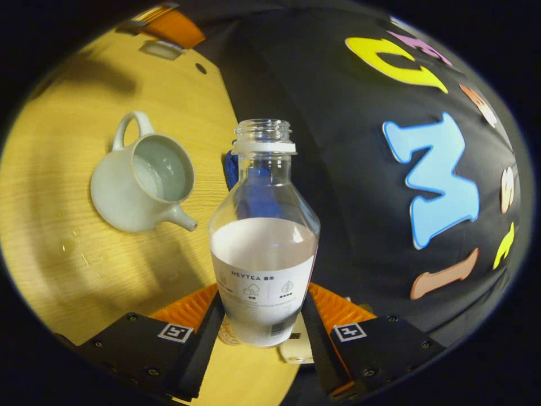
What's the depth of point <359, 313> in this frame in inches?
3.1
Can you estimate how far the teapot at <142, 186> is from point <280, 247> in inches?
3.6
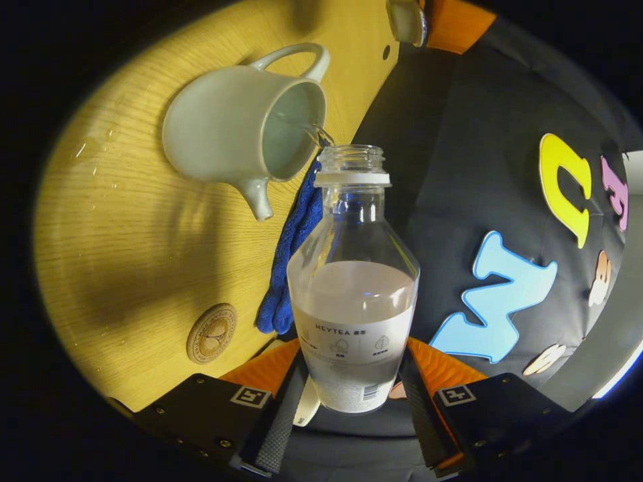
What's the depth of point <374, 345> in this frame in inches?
2.8
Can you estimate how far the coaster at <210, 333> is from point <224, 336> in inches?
1.5
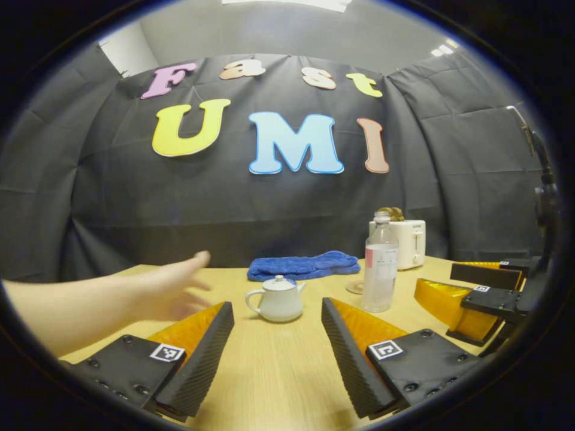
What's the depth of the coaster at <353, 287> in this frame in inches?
16.5
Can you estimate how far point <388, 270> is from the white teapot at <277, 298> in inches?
7.7
